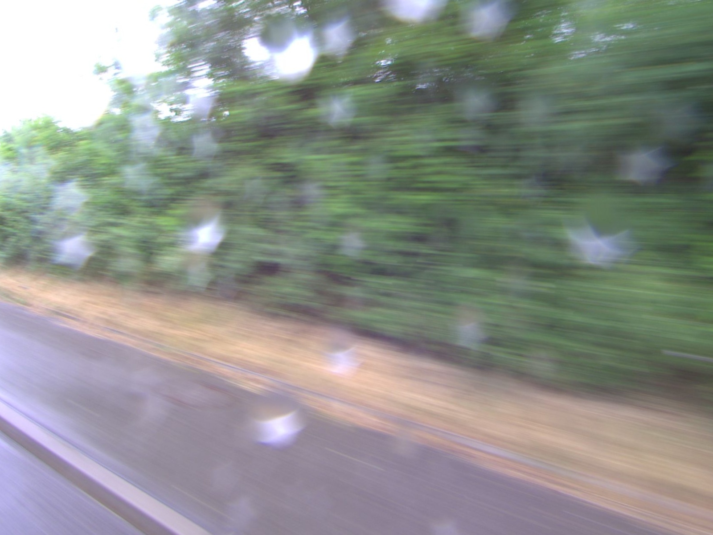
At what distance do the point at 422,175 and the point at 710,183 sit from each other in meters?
2.62

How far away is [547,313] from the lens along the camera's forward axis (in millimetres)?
4383

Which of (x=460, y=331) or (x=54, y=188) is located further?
(x=54, y=188)

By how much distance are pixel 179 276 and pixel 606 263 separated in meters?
6.30

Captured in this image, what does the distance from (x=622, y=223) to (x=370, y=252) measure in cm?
257

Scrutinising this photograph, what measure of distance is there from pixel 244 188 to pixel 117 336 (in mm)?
3056

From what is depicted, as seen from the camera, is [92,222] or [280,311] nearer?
[280,311]

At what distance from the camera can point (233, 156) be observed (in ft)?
24.5

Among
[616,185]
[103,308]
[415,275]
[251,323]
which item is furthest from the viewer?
[103,308]

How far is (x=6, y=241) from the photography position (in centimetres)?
1147

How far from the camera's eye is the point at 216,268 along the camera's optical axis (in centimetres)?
701

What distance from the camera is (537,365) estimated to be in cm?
445

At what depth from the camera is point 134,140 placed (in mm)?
7729

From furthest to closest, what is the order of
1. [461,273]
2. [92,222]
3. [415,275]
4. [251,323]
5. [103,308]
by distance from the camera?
[92,222] > [103,308] > [251,323] > [415,275] > [461,273]

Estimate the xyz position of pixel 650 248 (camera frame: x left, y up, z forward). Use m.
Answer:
(-2.76, 0.17, 4.28)

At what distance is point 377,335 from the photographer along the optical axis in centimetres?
551

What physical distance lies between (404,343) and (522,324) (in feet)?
4.46

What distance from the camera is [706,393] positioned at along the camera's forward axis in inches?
162

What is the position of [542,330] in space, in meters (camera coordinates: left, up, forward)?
(-1.83, -0.60, 4.44)

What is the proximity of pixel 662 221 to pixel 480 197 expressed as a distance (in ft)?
5.26

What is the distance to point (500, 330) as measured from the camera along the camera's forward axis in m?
4.55

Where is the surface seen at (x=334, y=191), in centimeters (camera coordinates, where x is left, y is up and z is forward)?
(29, 94, 571)

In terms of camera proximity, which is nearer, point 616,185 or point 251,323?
point 616,185
